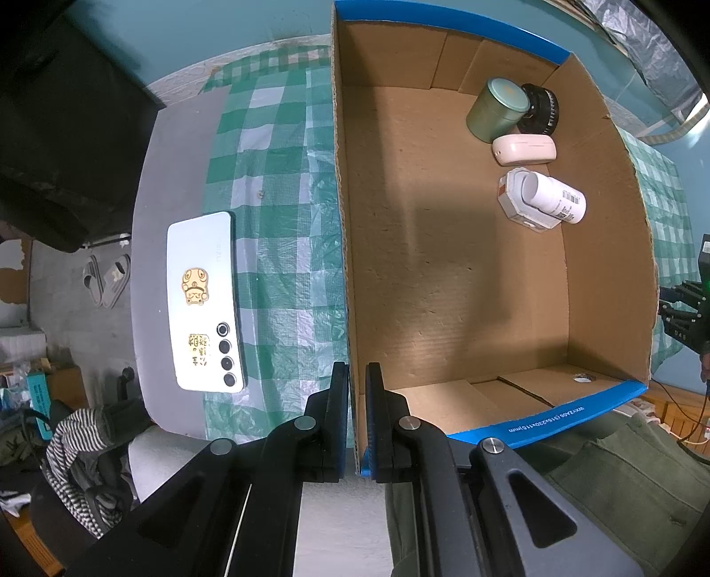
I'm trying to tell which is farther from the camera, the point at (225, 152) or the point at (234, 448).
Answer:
the point at (225, 152)
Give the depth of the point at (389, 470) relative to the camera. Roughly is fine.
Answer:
6 cm
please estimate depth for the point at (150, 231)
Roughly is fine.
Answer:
22 cm
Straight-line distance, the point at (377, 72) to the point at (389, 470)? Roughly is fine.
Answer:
29 cm
